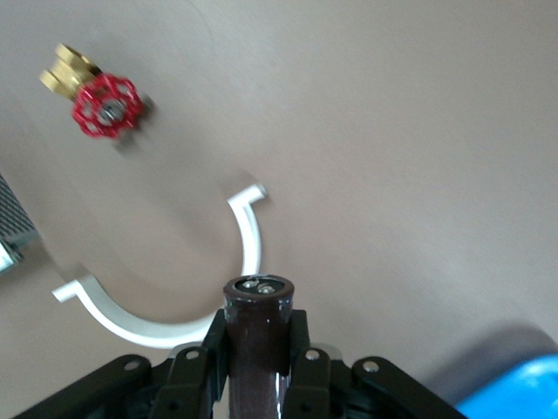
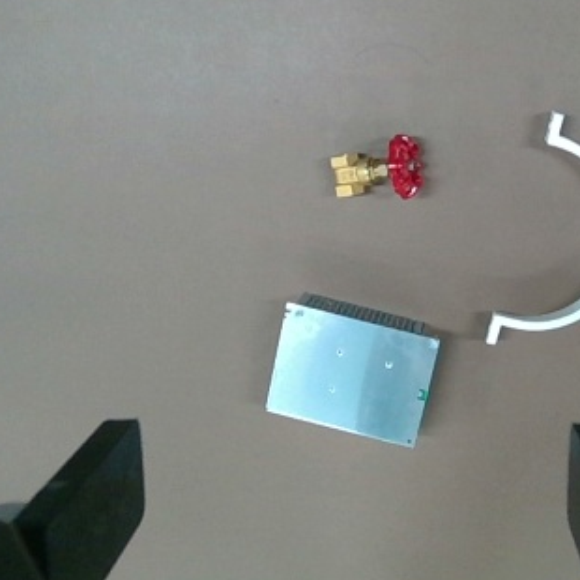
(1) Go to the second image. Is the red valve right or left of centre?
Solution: Right
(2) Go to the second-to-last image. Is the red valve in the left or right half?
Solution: Left
